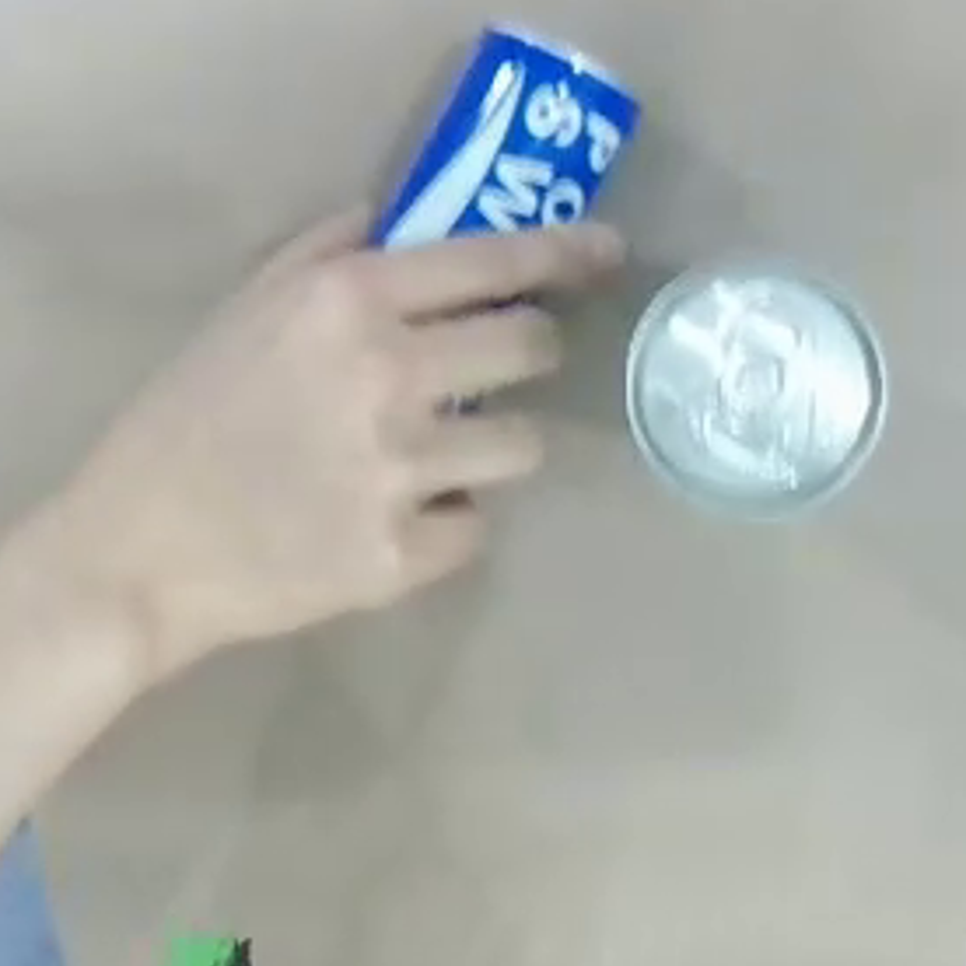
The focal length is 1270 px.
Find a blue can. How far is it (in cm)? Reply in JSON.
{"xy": [533, 127], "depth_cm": 32.4}
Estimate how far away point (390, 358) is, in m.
0.311
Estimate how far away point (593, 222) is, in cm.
37.2
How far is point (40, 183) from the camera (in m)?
0.401
